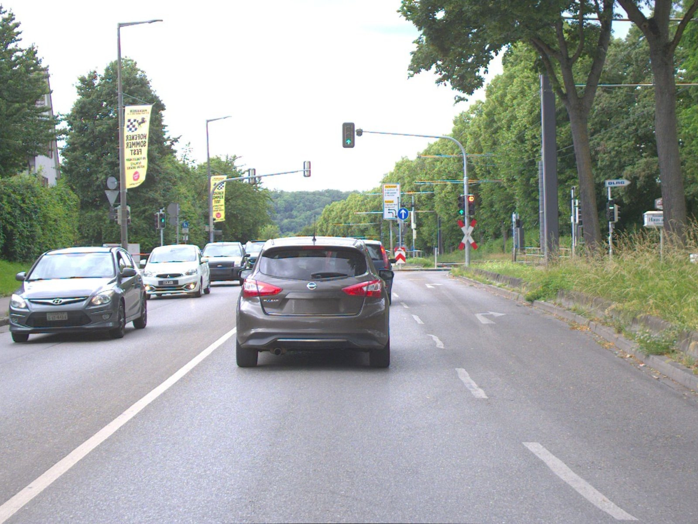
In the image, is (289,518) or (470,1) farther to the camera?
(470,1)

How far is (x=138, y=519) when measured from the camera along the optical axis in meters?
8.05

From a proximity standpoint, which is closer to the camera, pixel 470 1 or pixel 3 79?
pixel 470 1

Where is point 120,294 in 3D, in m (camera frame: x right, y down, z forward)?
(-3.69, 0.51, 24.11)

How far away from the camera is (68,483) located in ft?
30.2

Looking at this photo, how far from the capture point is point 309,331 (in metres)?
16.2

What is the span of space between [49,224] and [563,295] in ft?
78.9

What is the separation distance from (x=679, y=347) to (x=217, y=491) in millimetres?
9986

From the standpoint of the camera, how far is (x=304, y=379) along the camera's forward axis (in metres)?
15.8

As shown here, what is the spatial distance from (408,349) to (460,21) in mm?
11013

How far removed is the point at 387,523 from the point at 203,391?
23.0 feet

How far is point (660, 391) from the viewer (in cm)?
1496

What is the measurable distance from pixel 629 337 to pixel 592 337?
1.88 meters

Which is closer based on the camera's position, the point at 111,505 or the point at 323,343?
the point at 111,505

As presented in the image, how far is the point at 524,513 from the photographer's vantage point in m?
8.28

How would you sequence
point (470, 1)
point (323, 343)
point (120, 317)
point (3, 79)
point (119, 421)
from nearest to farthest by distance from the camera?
point (119, 421), point (323, 343), point (120, 317), point (470, 1), point (3, 79)

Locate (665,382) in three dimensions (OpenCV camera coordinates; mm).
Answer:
(3391, 1280, 16014)

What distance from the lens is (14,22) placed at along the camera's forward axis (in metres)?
56.1

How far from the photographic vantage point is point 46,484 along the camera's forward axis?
9179 mm

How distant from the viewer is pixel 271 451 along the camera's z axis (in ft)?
34.4

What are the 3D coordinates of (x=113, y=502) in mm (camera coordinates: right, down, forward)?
(-1348, 1367, 8552)

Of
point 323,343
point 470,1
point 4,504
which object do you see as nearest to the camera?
point 4,504

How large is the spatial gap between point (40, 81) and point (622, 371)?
44.2 meters
